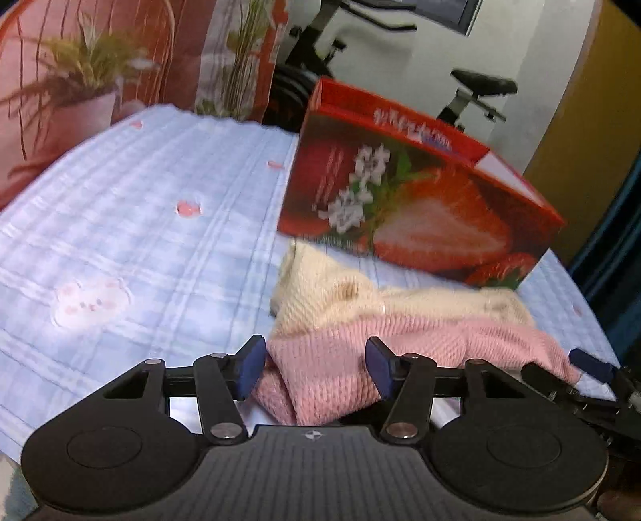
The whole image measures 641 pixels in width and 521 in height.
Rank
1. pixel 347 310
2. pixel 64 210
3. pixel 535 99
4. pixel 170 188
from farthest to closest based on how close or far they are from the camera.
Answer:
pixel 535 99, pixel 170 188, pixel 64 210, pixel 347 310

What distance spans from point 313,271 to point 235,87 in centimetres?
80.2

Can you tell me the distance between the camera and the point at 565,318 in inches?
13.39

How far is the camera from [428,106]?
1103 mm

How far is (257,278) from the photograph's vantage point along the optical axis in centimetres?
23.9

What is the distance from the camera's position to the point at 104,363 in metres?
0.148

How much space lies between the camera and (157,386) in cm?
7.5

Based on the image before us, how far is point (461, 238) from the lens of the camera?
0.274 m

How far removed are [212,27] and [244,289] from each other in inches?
26.55

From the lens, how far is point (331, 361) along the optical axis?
0.149 meters

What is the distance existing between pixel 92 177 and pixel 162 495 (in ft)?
1.194

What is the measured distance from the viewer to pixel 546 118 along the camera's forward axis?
63.7 centimetres

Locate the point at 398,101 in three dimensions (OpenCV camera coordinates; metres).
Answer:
(0.371, -0.750, 1.128)

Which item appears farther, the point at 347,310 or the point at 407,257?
the point at 407,257

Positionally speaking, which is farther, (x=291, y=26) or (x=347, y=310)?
(x=291, y=26)

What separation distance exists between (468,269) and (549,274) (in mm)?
295

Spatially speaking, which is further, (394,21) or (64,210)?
(394,21)

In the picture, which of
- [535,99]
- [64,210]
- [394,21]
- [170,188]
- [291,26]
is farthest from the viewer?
[394,21]

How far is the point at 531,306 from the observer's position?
331mm

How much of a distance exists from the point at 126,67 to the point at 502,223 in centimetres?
62.8

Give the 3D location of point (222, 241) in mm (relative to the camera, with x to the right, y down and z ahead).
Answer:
(-82, -27, 259)

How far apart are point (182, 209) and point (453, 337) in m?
0.265

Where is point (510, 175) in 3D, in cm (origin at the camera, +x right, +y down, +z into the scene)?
(28.8, -14.1, 35.2)
